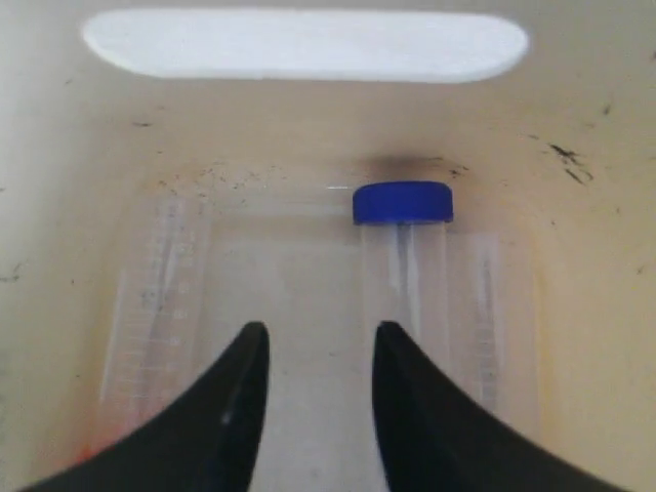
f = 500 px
Q: How far does the arm still need to advance before the fingertips are even with the blue-capped tube at column 402, row 271, in metres?
A: Around 0.071 m to go.
Q: Is the blue-capped tube at column 402, row 271 located at the right of the gripper, in this picture?
A: yes
